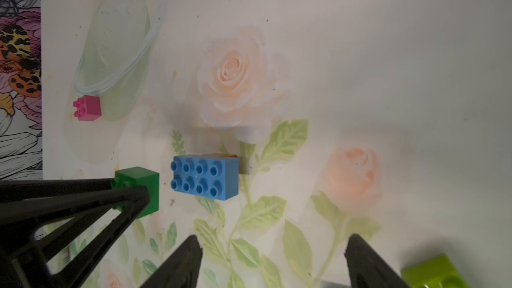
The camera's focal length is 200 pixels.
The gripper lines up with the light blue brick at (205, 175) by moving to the left.
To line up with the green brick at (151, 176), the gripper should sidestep left.
